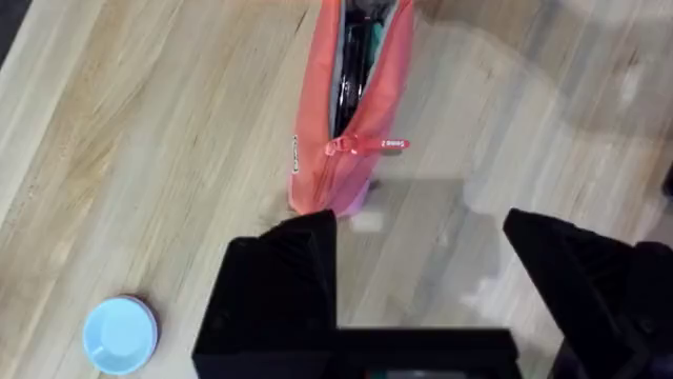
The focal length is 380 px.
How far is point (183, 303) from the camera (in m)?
0.418
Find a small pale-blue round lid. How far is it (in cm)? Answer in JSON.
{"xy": [119, 336], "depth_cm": 41.2}
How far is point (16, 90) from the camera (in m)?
0.453
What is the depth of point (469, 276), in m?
0.392
